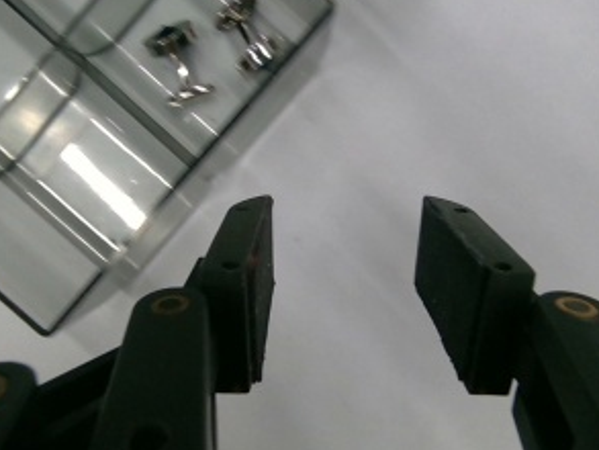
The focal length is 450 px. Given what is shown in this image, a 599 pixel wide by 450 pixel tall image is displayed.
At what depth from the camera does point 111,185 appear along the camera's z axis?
0.533 ft

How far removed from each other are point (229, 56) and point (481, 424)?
0.167m

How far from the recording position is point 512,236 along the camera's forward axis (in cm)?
16.2

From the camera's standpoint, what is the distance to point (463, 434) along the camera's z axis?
17.0 centimetres

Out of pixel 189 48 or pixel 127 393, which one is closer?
pixel 127 393

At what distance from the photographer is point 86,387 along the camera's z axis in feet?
0.207

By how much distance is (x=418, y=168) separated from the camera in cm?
16.0

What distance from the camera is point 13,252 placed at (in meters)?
0.166

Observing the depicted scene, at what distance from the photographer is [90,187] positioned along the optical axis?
16.3 centimetres

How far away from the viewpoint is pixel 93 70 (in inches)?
6.23

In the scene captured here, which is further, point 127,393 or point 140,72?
point 140,72

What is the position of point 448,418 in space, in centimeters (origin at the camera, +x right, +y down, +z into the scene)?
(5.7, 7.4, 17.0)

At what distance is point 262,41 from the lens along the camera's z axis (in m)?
0.156

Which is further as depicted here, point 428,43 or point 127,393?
point 428,43

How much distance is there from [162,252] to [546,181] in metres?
0.144

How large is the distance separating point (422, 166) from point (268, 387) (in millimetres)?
101

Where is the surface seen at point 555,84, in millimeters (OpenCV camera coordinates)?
(92, -50, 156)

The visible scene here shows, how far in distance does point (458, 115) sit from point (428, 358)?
9.1cm

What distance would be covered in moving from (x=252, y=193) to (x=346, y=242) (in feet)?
0.128

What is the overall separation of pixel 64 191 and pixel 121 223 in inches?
0.94

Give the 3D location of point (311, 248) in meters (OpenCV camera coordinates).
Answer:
(0.005, 0.009, 0.164)
